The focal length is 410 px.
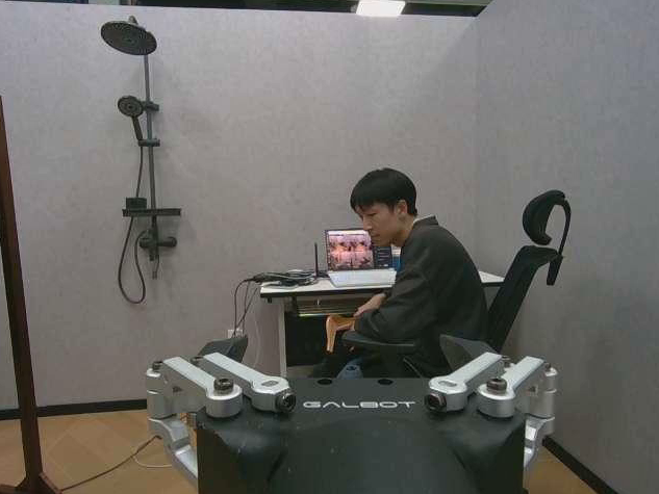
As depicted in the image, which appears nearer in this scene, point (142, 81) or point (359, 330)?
point (359, 330)

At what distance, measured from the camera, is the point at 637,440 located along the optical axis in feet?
4.539

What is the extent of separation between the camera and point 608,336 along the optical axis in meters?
1.487

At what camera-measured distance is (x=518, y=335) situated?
2026mm

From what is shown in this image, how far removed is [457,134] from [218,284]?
5.339 ft

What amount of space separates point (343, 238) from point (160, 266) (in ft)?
3.337

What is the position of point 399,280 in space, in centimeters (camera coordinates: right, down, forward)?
(20.4, 9.8, 119.6)

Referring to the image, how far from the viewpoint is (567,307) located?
168.5cm

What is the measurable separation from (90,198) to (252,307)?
105.3 centimetres

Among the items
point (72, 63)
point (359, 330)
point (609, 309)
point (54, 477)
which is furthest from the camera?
point (72, 63)

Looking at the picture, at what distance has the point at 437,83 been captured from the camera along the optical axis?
7.682ft

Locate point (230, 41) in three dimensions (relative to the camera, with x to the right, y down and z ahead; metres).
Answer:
(-0.532, -1.112, 2.181)

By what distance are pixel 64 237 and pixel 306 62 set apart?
1622 mm

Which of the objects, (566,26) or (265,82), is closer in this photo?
(566,26)

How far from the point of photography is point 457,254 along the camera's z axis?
124.2cm

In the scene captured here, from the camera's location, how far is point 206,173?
2.225 metres

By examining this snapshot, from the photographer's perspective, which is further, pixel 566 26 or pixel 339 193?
pixel 339 193

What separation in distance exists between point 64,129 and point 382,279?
1.831m

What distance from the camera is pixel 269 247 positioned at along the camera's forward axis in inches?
90.58

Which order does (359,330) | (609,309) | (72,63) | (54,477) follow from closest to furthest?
1. (359,330)
2. (609,309)
3. (54,477)
4. (72,63)

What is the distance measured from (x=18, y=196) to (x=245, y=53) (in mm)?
1416

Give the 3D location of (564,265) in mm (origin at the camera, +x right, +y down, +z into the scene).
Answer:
(979, 78, 1692)

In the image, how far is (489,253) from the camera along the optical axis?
7.473 ft
